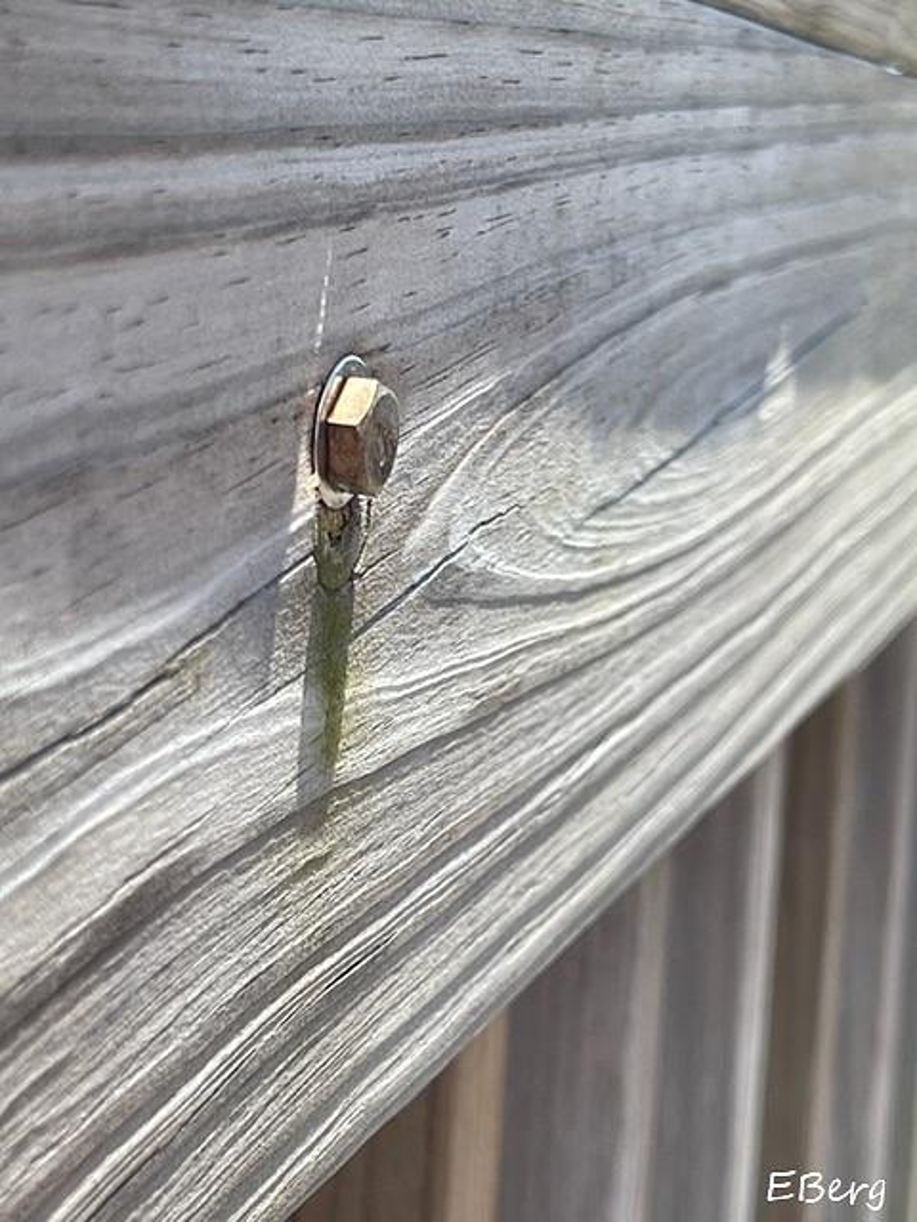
Depth to the rusty bolt at pixel (360, 436), please. Answer in a sentence.
The camera's distance to the rusty bolt at pixel (360, 436) comes out to 43.6 centimetres.
